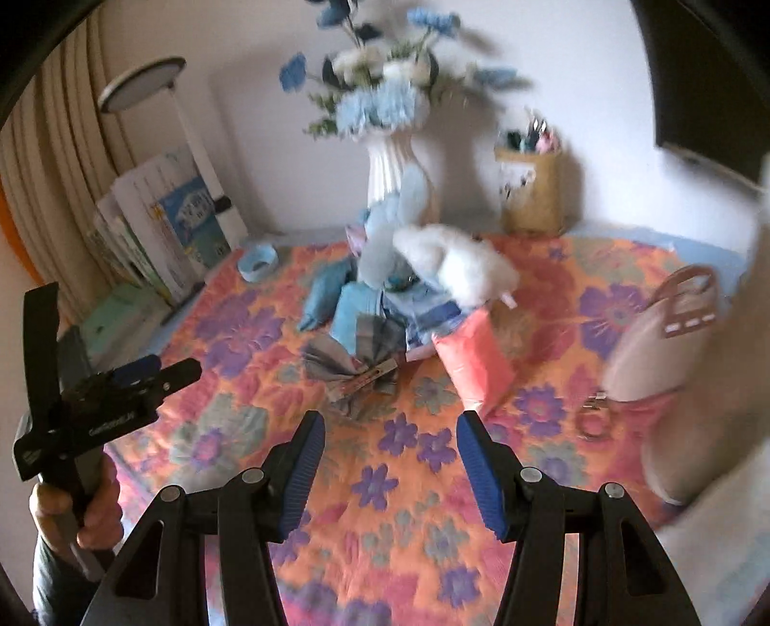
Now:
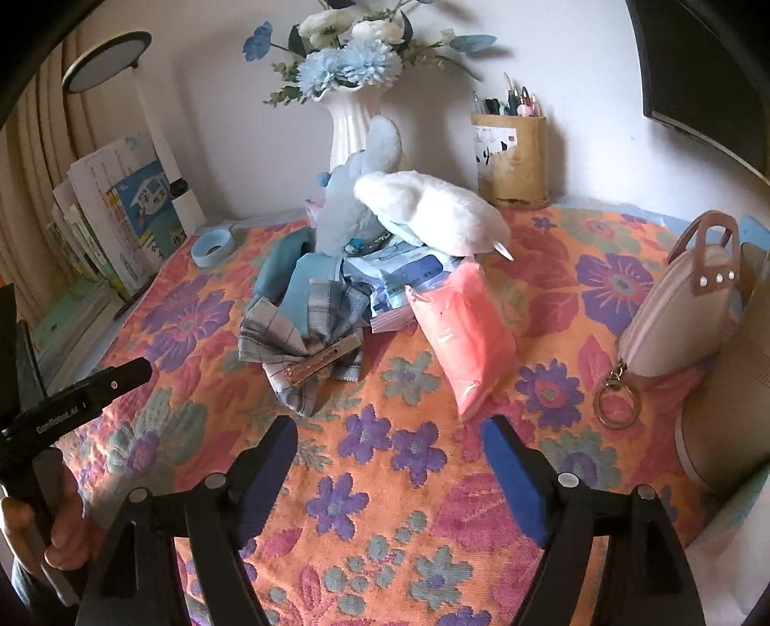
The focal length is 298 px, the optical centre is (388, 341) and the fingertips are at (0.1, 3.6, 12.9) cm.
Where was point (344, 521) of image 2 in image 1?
[380, 498]
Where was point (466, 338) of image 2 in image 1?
[473, 370]
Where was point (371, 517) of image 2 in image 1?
[400, 496]
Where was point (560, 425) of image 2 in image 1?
[545, 436]
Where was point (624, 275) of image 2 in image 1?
[623, 305]
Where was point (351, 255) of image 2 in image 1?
[389, 290]
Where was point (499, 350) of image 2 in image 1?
[500, 377]
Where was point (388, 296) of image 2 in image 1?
[419, 333]
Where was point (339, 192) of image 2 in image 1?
[378, 236]
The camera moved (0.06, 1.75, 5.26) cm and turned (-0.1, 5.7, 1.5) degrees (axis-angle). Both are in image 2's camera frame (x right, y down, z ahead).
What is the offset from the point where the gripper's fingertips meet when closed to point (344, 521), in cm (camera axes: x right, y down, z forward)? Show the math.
Match in image 1: (380, 498)
Lens distortion: too large to triangulate
Depth: about 11.9 cm
Right of the camera: about -2.0 cm
Down from the camera: about 8.3 cm
From the fingertips = (right, down, depth) - fingertips = (-2.0, 8.3, 11.9) - (0.1, 3.6, 12.9) = (-2.1, 4.7, -1.0) cm
Between the fingers? no
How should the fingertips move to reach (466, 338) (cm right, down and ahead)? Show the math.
Match in image 1: (473, 370)
Lens distortion: small
With the camera's turn undone = (473, 370) rotated by (0.1, -5.7, -1.5) degrees = (442, 367)
Parallax in y = 367 - 338 = 29 px
Pixels from centre = 367 - 341 = 26 px
Depth = (focal length * move down - pixels from centre * move ahead) / parallax = (298 * 1.75 - 26 * 5.26) / 29 = (521.5 - 136.76) / 29 = 384.74 / 29 = 13.3 cm
Right of the camera = (x - centre x) * depth / focal length = (466 - 388) * 13.3 / 298 = 3.5 cm
Down from the camera = (y - centre y) * depth / focal length = (338 - 341) * 13.3 / 298 = -0.1 cm
From the fingertips = (right, down, depth) - fingertips = (3.5, -0.1, 13.3) - (0.1, 3.6, 12.9) = (3.4, -3.7, 0.4) cm
Between the fingers? no
